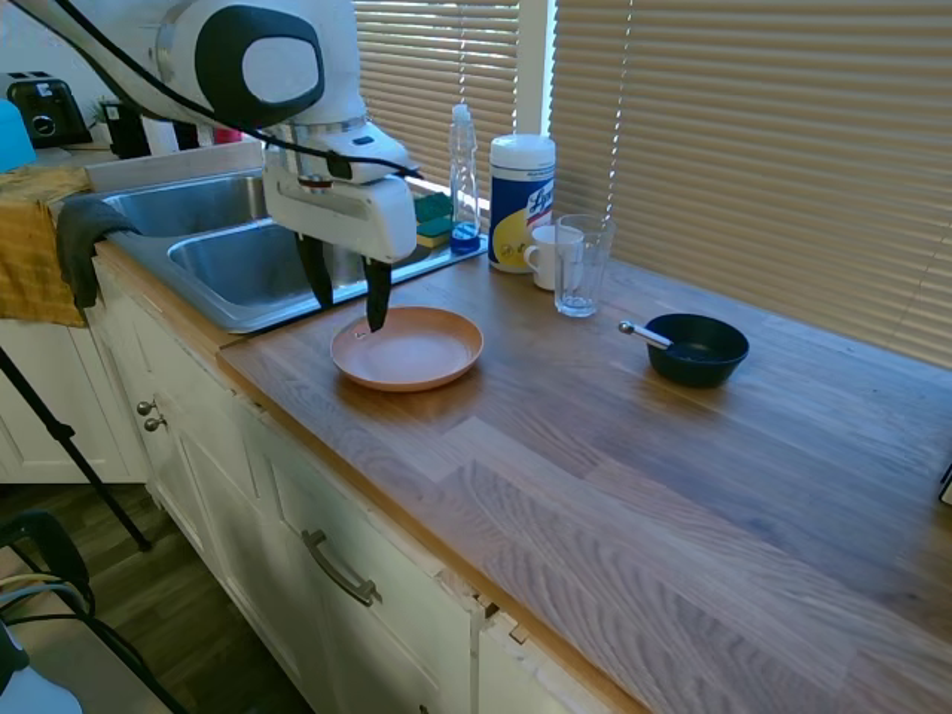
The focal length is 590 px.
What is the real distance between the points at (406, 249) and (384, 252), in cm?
2.1
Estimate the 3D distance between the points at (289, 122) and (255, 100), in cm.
9.2
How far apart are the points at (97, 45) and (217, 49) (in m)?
0.121
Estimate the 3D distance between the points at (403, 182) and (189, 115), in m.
0.182
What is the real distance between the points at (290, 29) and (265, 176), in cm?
21.3
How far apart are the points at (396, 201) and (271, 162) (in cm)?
16.8
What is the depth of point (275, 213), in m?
0.646
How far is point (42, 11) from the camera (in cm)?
41.6
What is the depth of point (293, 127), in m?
0.522
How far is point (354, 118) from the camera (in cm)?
53.7
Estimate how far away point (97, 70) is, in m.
0.476
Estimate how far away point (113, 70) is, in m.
0.466
